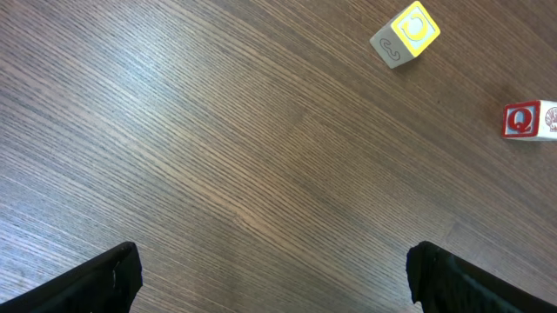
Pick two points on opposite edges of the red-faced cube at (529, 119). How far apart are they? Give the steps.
Real size ≈ 3.1 cm
Opposite edges: (529, 102), (529, 139)
Apparent size = 139 - 102 = 37 px
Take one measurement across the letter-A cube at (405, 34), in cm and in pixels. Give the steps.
Real size ≈ 3.1 cm
Opposite edges: (392, 19), (420, 52)
Apparent size = √((420 - 392)² + (52 - 19)²) = 43 px
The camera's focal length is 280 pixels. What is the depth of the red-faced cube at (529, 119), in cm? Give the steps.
Depth = focal length · real size / apparent size = 280 · 3.1 / 37 = 23.5 cm
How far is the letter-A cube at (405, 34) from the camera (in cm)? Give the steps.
Depth = focal length · real size / apparent size = 280 · 3.1 / 43 = 20.2 cm
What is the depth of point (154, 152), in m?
0.198
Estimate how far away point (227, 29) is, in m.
0.206
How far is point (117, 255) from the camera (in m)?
0.083
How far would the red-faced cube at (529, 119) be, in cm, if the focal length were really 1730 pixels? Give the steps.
Depth = focal length · real size / apparent size = 1730 · 3.1 / 37 = 144.9 cm
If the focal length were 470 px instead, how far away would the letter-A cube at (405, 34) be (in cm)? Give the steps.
Depth = focal length · real size / apparent size = 470 · 3.1 / 43 = 33.9 cm
